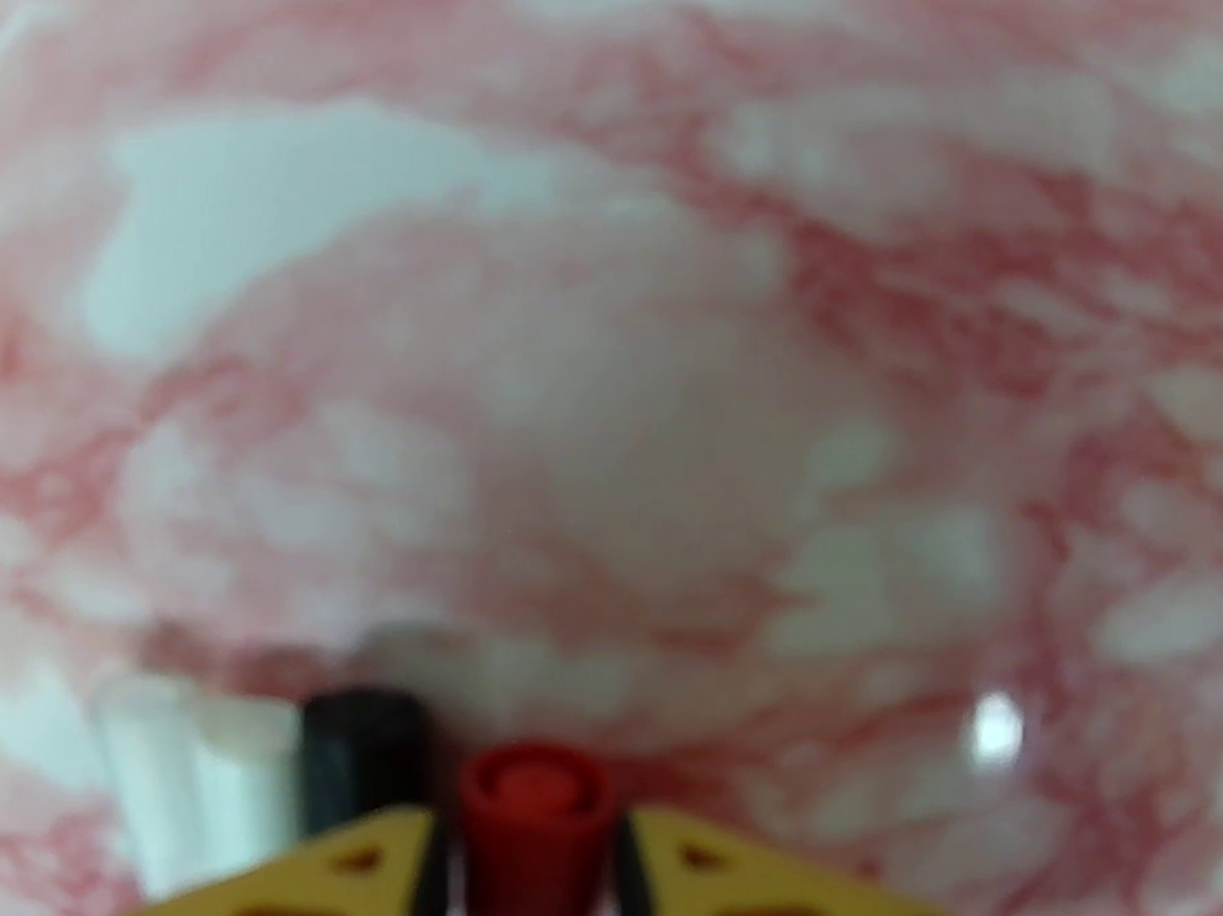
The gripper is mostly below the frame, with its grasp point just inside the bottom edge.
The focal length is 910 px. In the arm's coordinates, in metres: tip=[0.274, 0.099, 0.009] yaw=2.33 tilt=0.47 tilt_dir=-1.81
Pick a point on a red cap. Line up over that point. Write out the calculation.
Red cap: at (526, 885)
Where the gripper would land: (554, 861)
Offset right in the picture ≈ -0.002 m
Offset up in the picture ≈ -0.002 m
Picture right, in the arm's axes = (cos(yaw), sin(yaw)) = (cos(2.33), sin(2.33)) = (-0.688, 0.725)
Picture up, in the arm's axes = (-sin(yaw), cos(yaw)) = (-0.725, -0.688)
Move = offset right × picture right + offset up × picture up = -0.002 × (-0.688, 0.725) + (-0.002) × (-0.725, -0.688) = (0.003, 0.000) m
New position = tip + move = (0.274, 0.099) + (0.003, 0.000) = (0.277, 0.099) m
Length of the move = √(0.003² + 0.000²) = 0.003 m
Lined up to begin with (within 0.02 m)? 0.003 < 0.02, so yes
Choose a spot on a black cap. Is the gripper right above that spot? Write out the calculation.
Black cap: at (364, 750)
Where the gripper would land: (554, 861)
Offset right in the picture ≈ -0.021 m
Offset up in the picture ≈ 0.011 m
Picture right, in the arm's axes = (cos(yaw), sin(yaw)) = (cos(2.33), sin(2.33)) = (-0.688, 0.725)
Picture up, in the arm's axes = (-sin(yaw), cos(yaw)) = (-0.725, -0.688)
Move = offset right × picture right + offset up × picture up = -0.021 × (-0.688, 0.725) + 0.011 × (-0.725, -0.688) = (0.006, -0.023) m
New position = tip + move = (0.274, 0.099) + (0.006, -0.023) = (0.280, 0.076) m
Length of the move = √(0.006² + (-0.023)²) = 0.024 m
Lined up (within 0.02 m)? 0.024 ≥ 0.02, so no
